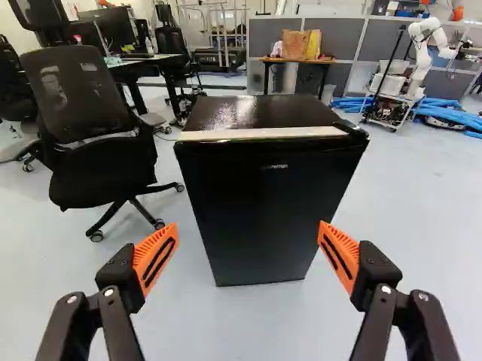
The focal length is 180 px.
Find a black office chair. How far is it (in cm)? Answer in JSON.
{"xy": [86, 135], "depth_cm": 91.1}
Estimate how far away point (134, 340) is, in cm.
8.1
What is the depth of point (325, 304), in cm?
83.9
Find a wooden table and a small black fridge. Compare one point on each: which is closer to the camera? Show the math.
Wooden table: at (295, 61), depth: about 236.2 cm
Small black fridge: at (260, 204), depth: about 52.8 cm
Compare the depths: 52.8 < 236.2
Answer: small black fridge
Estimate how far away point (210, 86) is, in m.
4.223
